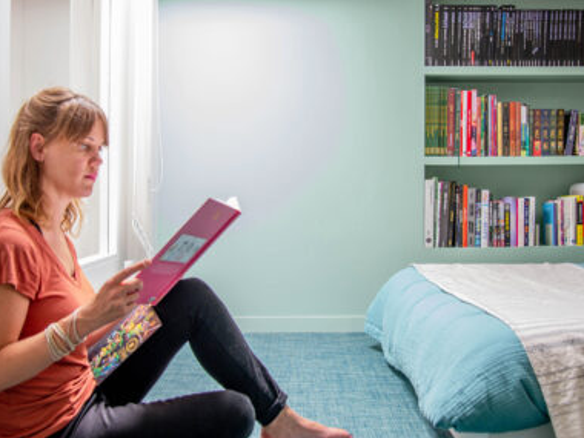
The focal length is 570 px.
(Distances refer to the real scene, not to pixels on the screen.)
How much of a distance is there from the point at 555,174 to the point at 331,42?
150 cm

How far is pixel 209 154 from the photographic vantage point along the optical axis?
3.14 meters

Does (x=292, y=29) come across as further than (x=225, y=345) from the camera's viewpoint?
Yes

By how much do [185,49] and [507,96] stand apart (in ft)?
6.01

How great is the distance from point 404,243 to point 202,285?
1.64m

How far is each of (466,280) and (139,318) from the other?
132 centimetres

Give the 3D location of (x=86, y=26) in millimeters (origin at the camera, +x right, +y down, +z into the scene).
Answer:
(-977, -924, 2816)

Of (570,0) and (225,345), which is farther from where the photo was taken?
(570,0)

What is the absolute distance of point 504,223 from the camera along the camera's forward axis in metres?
2.96

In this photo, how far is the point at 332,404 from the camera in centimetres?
206

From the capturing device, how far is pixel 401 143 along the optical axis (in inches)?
119

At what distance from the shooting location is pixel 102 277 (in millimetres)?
2741

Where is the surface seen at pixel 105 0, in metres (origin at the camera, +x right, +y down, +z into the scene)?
(-0.91, -1.07, 2.86)

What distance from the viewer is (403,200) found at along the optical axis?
9.99 feet

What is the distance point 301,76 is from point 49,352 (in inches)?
85.8

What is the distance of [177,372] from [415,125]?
1.71 m

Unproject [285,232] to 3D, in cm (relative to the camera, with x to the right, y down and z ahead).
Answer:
(-3, 7, 312)

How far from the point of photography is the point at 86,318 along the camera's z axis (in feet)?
4.13

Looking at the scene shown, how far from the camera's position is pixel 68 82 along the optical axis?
2.82 meters

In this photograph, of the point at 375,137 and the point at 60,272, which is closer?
the point at 60,272

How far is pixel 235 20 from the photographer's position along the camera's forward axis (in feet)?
10.2
